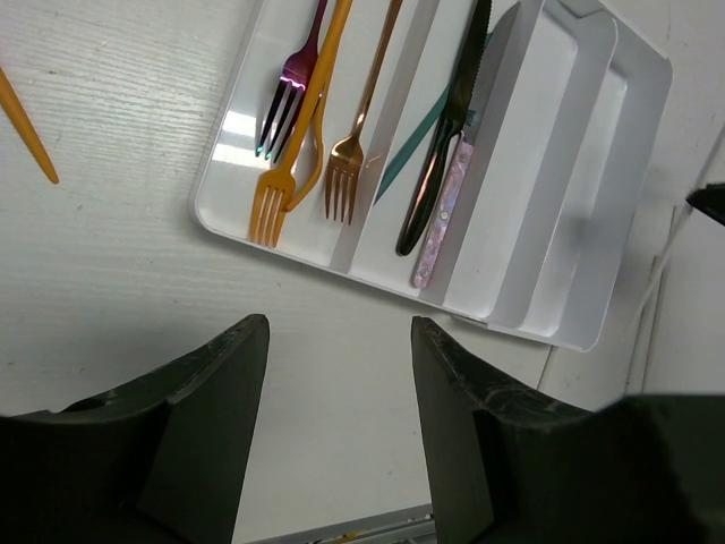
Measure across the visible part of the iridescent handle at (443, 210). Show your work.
Actual size: about 11.6 cm
Opposite edges: (418, 287), (466, 143)
Apparent size = sqrt((466 - 418)^2 + (287 - 143)^2) = 152 px
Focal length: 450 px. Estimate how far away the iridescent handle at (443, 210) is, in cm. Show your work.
Distance from the camera = focal length * actual size / apparent size = 450 * 11.6 / 152 = 34.3 cm
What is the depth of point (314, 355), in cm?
31.9
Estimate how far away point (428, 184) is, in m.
0.330
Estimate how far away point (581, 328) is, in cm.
40.7
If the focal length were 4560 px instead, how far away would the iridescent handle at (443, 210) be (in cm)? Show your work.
Distance from the camera = focal length * actual size / apparent size = 4560 * 11.6 / 152 = 348.0 cm
